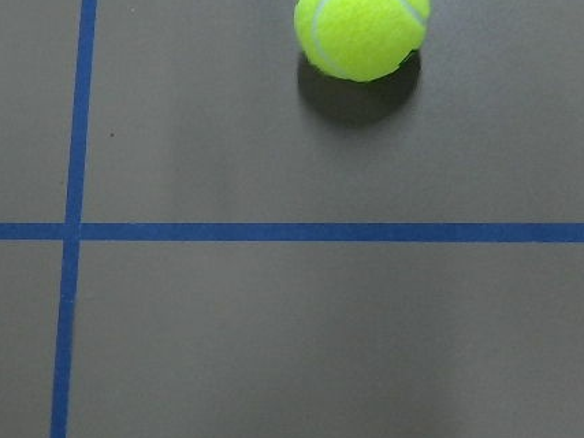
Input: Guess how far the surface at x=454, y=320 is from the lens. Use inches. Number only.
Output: 13.1
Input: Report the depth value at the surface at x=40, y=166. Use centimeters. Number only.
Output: 37.3
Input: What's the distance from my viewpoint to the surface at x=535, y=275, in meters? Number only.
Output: 0.328
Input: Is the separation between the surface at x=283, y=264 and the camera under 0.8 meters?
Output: Yes.
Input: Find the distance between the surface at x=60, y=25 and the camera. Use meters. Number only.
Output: 0.381
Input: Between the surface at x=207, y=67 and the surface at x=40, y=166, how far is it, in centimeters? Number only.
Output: 11.6
